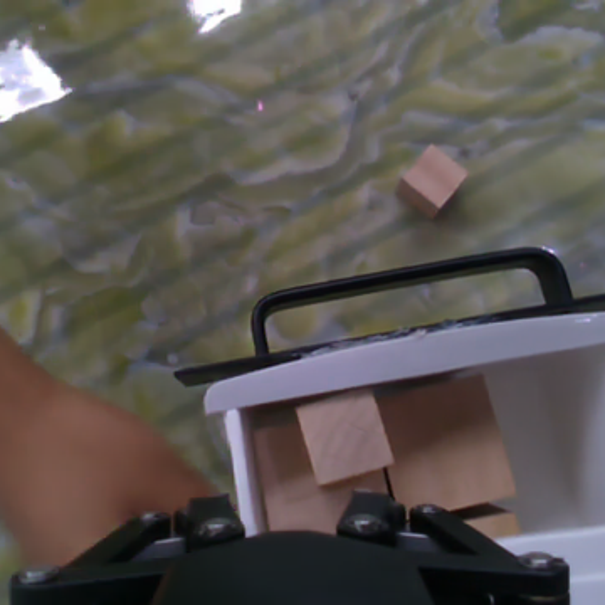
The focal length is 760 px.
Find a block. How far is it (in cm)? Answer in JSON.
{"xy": [340, 420], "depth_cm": 30.8}
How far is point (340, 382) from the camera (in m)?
0.302
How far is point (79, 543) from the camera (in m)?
0.285
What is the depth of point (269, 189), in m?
0.494
